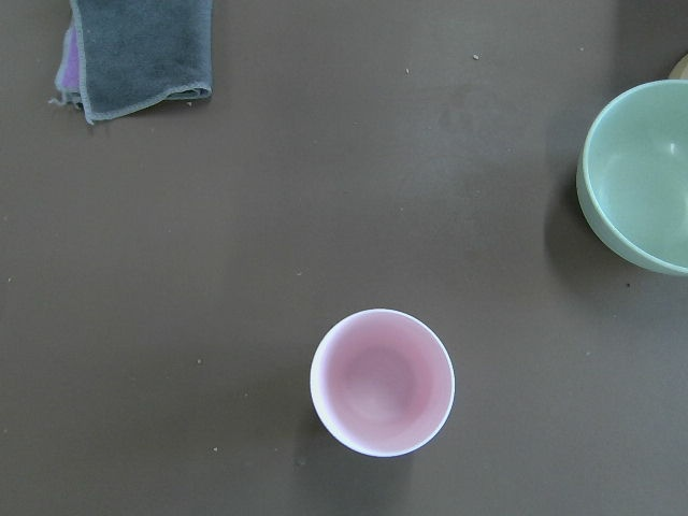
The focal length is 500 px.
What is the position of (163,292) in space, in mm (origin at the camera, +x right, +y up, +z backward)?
(-135, -27, -370)

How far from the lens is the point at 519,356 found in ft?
1.132

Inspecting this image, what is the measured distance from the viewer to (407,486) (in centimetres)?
32.8

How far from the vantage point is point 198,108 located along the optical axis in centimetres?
40.9

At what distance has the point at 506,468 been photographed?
0.327 m

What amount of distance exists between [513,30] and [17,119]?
421 millimetres

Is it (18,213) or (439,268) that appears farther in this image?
(18,213)

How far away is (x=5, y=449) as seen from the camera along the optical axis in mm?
347

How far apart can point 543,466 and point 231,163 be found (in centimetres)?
31.3

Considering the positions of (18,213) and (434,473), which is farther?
(18,213)

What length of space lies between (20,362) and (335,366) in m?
0.234

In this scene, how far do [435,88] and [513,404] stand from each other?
0.248 meters

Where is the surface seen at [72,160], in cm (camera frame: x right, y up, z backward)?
(-22.1, 7.8, -40.3)

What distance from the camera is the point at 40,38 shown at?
0.435 m

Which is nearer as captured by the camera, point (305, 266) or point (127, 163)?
point (305, 266)

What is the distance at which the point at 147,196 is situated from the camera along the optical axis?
39.1 cm

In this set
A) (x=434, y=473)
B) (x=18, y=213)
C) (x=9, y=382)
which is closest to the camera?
(x=434, y=473)

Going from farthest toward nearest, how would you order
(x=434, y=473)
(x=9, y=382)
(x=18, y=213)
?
(x=18, y=213) > (x=9, y=382) > (x=434, y=473)

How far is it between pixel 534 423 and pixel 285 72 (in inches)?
12.93

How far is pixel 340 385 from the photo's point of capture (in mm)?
340

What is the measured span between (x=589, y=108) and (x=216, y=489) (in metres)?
0.394

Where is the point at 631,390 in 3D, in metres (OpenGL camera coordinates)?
(0.193, -0.091, -0.335)

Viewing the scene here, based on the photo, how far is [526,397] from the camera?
1.108 feet
